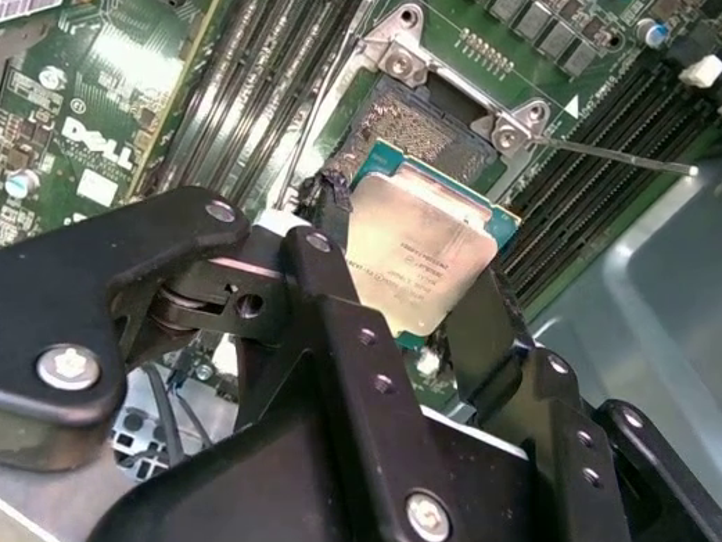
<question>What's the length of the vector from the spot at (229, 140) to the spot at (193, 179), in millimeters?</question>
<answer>Just about 21mm.</answer>
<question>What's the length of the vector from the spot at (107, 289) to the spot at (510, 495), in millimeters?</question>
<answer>Just about 67mm.</answer>
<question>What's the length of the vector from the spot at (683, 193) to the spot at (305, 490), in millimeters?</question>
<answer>Just about 203mm.</answer>
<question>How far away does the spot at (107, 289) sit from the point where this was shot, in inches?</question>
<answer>Depth: 3.0in.</answer>
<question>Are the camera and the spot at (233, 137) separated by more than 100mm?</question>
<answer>yes</answer>
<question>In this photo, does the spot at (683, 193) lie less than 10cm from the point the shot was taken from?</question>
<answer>no</answer>
